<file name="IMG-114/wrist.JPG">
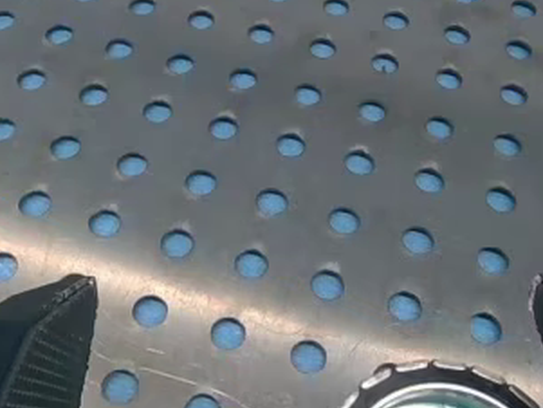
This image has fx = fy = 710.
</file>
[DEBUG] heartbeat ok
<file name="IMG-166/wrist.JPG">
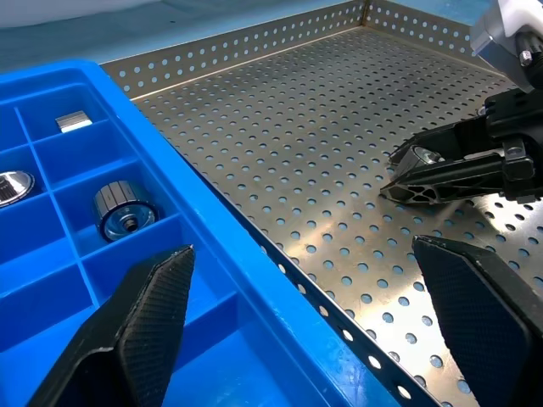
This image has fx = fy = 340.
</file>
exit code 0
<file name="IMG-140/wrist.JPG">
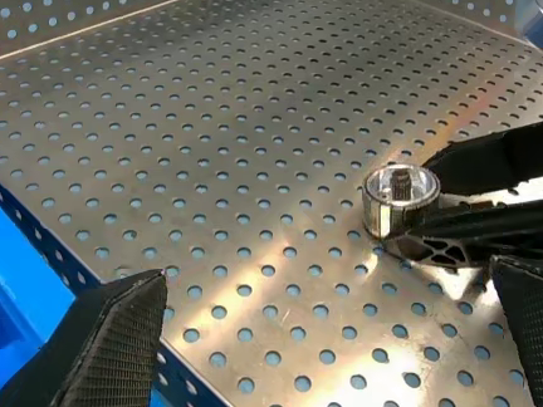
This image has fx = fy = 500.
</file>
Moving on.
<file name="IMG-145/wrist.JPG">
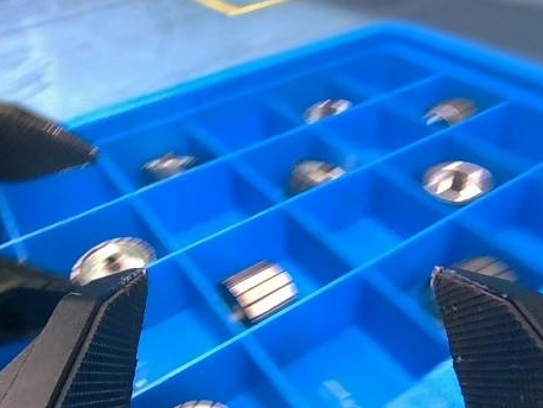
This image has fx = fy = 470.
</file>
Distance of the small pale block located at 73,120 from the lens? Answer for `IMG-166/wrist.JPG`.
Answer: Looks like 232 mm.
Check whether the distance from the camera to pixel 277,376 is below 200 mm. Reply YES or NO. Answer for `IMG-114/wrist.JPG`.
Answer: YES
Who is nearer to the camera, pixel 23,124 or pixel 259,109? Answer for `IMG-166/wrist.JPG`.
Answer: The nearer one is pixel 23,124.
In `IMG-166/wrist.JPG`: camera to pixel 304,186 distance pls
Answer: Close to 257 mm.
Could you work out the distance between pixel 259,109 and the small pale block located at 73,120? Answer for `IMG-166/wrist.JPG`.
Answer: approx 165 mm
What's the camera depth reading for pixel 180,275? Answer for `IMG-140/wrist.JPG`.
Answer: Approximately 216 mm.
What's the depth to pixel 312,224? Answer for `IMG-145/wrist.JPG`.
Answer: It's about 206 mm away.
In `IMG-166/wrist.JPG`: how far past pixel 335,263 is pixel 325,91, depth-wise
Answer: About 148 mm.
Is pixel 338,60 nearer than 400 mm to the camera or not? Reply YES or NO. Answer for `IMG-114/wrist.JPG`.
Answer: YES
